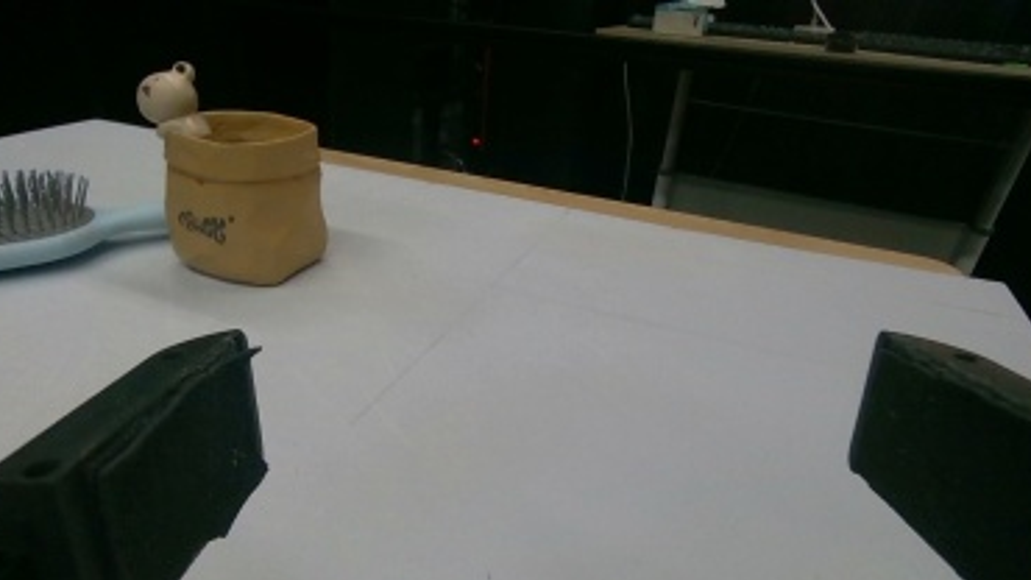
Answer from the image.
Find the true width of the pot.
About 78 mm.
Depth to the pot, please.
About 296 mm.
